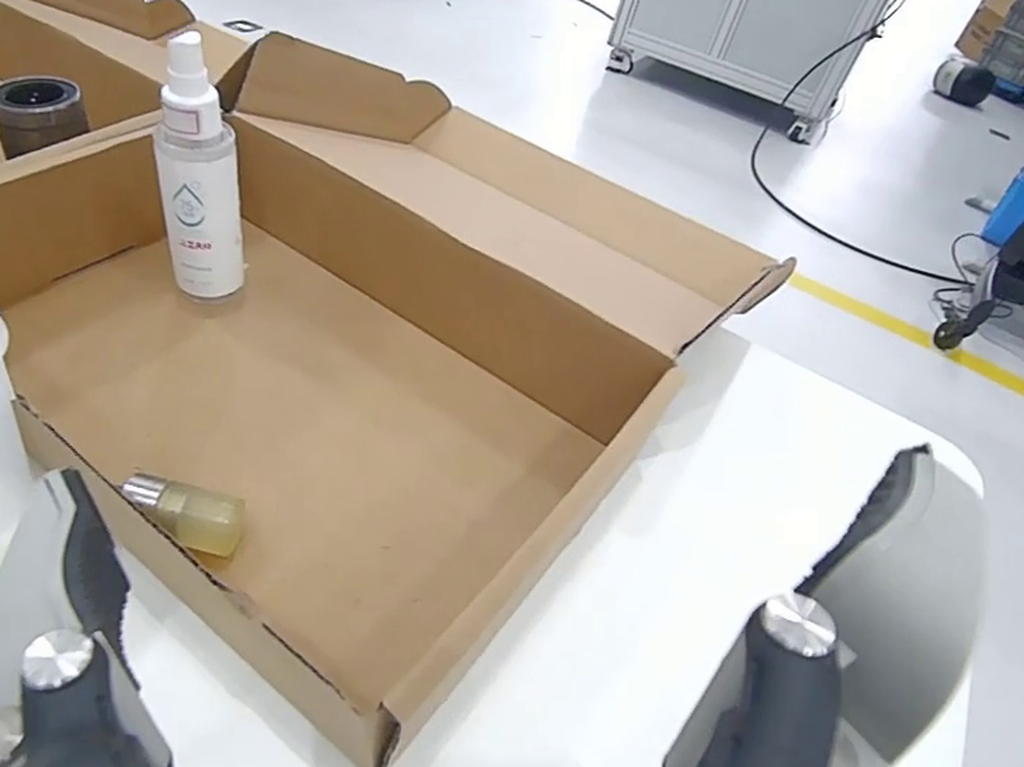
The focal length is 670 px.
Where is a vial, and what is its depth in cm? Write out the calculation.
Location: (191, 519)
Opposite edges: (127, 500), (241, 534)
Apparent span = sqrt((241 - 127)**2 + (534 - 500)**2) = 119 px
True span ~ 4.8 cm
Distance = focal length * true span / apparent span = 670 * 4.8 / 119 = 27.0 cm
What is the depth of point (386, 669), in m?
0.270
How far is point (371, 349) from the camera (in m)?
0.397
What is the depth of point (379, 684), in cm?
26.5
